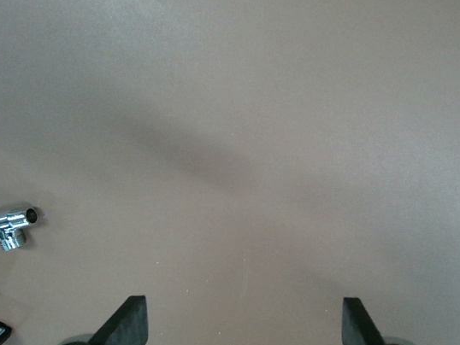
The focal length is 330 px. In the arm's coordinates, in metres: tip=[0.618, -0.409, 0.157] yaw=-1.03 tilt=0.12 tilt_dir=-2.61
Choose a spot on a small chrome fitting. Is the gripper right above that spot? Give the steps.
Small chrome fitting: pixel (7, 225)
Where the gripper would land: (254, 220)
Offset right in the image ≈ -0.232 m
Offset up in the image ≈ 0.003 m
Image right, in the arm's axes = (cos(yaw), sin(yaw)) = (cos(-1.03), sin(-1.03)) = (0.515, -0.857)
Image up, in the arm's axes = (-sin(yaw), cos(yaw)) = (0.857, 0.515)
Move = offset right × image right + offset up × image up = -0.232 × (0.515, -0.857) + 0.003 × (0.857, 0.515) = (-0.117, 0.200) m
Goal = tip + move = (0.618, -0.409) + (-0.117, 0.200) = (0.501, -0.209) m
Length of the move = √((-0.117)² + 0.200²) = 0.232 m
Lined up (within 0.02 m)? 0.232 ≥ 0.02, so no
